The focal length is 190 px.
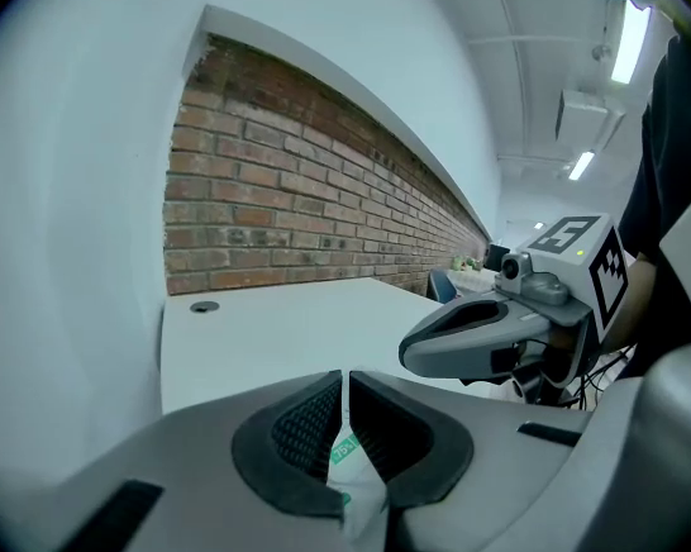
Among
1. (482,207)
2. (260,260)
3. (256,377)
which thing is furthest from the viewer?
(482,207)

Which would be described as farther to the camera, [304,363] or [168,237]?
[168,237]

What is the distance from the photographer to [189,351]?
0.803 feet

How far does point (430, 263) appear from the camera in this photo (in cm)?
154.1

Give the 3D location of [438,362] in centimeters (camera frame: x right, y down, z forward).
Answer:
(6.2, 5.8, 11.3)

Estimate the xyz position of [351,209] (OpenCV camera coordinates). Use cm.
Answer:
(2.3, -27.4, 76.5)

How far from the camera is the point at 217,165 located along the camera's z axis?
0.397 m

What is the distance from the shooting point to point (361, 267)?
0.902 m

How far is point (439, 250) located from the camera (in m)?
1.623

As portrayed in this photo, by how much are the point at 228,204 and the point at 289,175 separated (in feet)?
0.679

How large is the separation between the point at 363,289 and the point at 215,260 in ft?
1.673

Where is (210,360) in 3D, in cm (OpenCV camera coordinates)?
(-20.7, 12.8, 24.2)

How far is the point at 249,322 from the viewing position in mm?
371

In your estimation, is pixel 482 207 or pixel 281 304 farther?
pixel 482 207

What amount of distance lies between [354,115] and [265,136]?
0.403 meters

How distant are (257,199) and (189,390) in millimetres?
487

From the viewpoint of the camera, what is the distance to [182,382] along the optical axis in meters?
0.187

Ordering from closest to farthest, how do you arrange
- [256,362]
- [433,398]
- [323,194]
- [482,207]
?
[433,398] < [256,362] < [323,194] < [482,207]

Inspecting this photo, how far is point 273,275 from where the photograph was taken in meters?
0.598

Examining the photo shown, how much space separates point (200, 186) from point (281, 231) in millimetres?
262

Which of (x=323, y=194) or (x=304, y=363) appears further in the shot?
(x=323, y=194)

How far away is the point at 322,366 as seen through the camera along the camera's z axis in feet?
0.931

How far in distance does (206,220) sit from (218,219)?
0.098 ft
